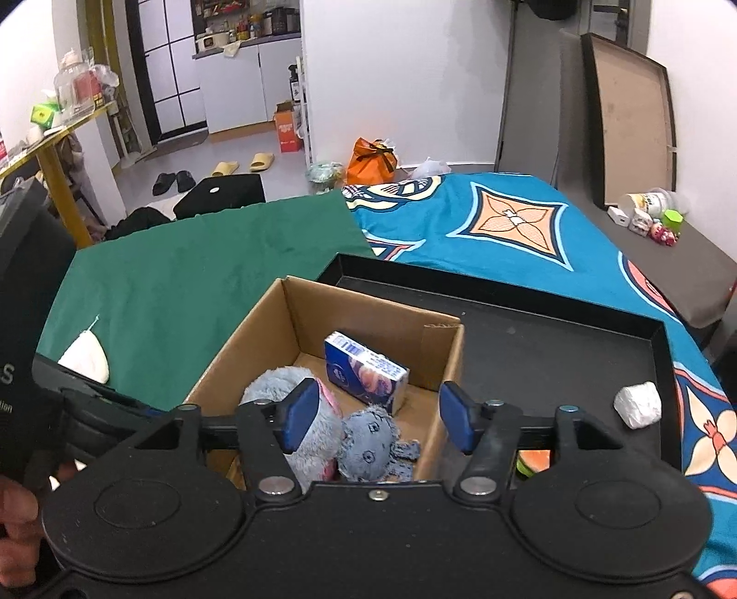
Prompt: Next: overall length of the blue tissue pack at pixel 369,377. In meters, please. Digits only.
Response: 0.076

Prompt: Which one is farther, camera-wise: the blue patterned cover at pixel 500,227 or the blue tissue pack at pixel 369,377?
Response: blue patterned cover

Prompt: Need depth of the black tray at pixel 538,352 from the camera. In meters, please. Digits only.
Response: 0.330

